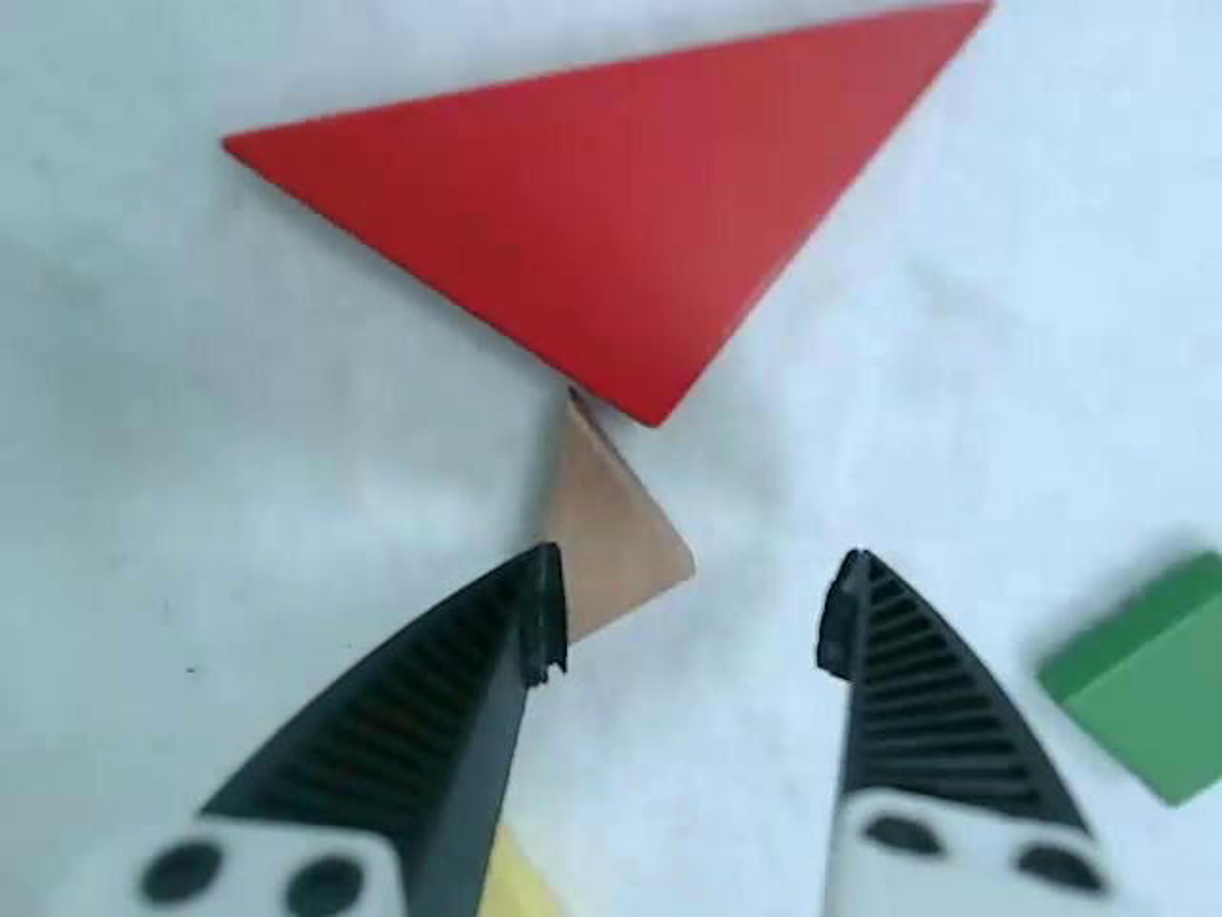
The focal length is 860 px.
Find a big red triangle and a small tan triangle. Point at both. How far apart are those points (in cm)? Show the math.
Big red triangle: at (611, 213), depth ≈ 11.7 cm
Small tan triangle: at (608, 537), depth ≈ 13.5 cm
Gap in the image plane ≈ 4.6 cm
Depth gap = 13.5 − 11.7 = 1.8 cm
Total distance = √(gap in the image plane² + depth gap²) = √(4.6² + 1.8²) = 4.9 cm
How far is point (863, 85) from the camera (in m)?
0.11
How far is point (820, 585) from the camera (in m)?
0.15
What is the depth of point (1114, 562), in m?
0.14
